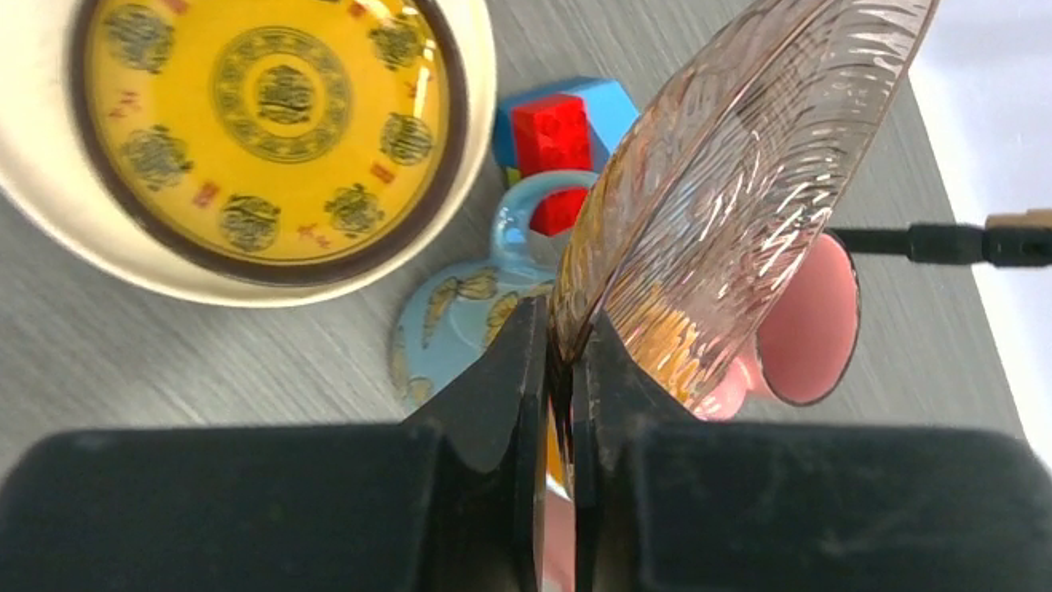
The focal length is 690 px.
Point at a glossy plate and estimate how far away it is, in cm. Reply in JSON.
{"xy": [222, 114], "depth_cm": 26.5}
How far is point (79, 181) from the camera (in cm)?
23.7
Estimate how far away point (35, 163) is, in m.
0.230
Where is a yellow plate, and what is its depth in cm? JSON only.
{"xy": [270, 75], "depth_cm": 27.5}
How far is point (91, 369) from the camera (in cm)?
25.2
